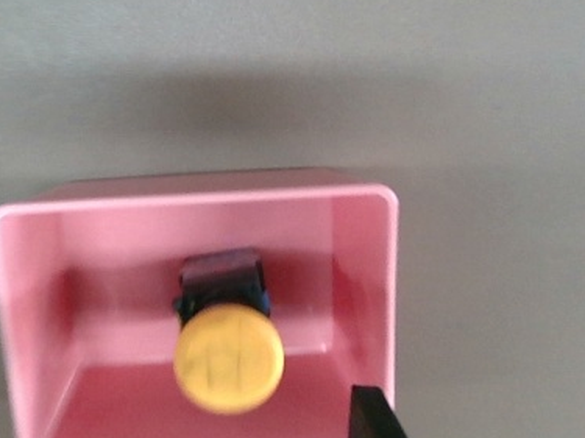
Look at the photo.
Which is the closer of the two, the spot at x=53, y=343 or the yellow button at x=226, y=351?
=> the yellow button at x=226, y=351
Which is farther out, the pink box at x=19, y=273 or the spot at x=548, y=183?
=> the spot at x=548, y=183
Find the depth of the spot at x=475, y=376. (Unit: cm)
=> 32.8 cm
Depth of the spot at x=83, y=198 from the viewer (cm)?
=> 21.6 cm
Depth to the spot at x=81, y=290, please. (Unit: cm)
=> 28.3 cm
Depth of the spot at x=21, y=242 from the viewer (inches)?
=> 8.6 in
